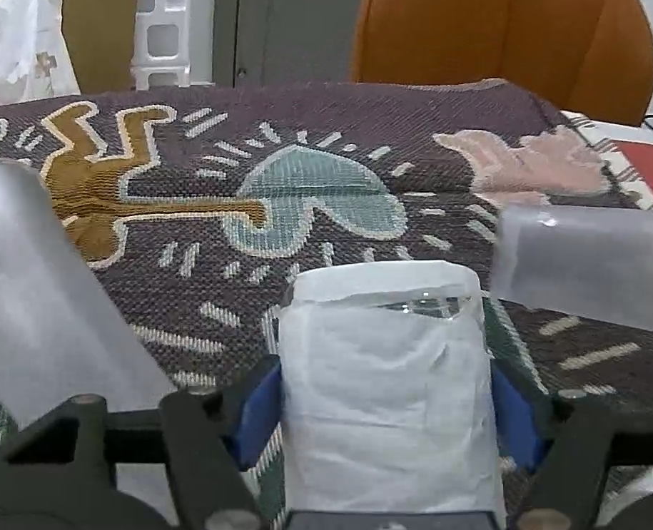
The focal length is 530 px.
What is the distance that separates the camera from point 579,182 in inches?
14.35

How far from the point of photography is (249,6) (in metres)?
1.440

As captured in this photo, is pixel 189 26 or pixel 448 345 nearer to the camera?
pixel 448 345

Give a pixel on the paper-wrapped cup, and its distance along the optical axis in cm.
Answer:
(387, 378), 12.0 cm

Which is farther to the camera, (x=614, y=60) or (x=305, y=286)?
(x=614, y=60)

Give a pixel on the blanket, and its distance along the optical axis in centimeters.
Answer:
(324, 135), 38.1 centimeters

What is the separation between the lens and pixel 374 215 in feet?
1.066

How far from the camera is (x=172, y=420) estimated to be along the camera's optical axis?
0.300ft

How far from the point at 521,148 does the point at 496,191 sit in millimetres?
70

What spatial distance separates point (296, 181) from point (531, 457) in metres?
0.264

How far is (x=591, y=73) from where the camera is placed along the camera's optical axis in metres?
0.662

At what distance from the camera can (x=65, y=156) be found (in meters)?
0.331

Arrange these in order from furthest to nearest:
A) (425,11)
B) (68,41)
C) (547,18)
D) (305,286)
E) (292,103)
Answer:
1. (68,41)
2. (547,18)
3. (425,11)
4. (292,103)
5. (305,286)

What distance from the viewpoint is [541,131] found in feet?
1.391

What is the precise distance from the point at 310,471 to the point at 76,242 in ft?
0.741

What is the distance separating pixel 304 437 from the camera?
11.9 centimetres

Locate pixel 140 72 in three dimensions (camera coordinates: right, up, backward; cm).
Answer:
(-58.3, 57.7, -148.3)

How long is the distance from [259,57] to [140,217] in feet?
4.615

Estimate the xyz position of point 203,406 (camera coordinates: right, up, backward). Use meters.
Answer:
(-0.025, -0.028, -0.102)
